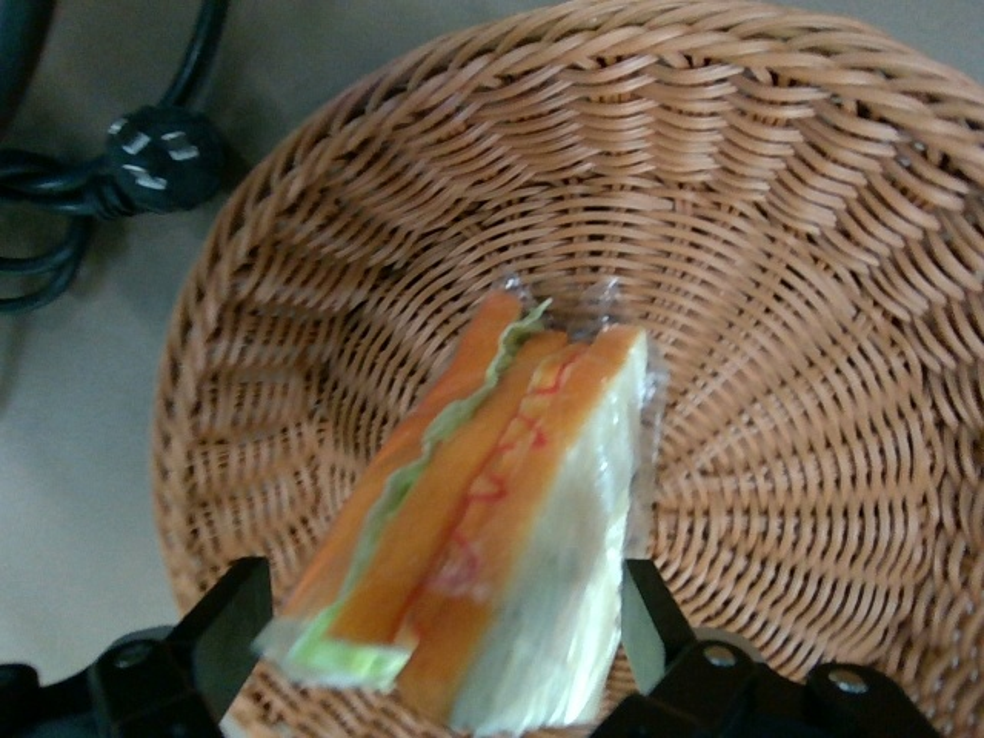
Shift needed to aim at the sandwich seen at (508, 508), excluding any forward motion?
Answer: 0.6 in to the right and 1.3 in up should do it.
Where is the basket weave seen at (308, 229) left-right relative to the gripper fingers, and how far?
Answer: Approximately 1.8 in to the left.
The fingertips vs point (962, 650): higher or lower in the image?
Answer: The fingertips are higher in the image.
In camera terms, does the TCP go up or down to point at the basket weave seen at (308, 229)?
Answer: Direction: up.
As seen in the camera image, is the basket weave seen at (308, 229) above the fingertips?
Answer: Yes.
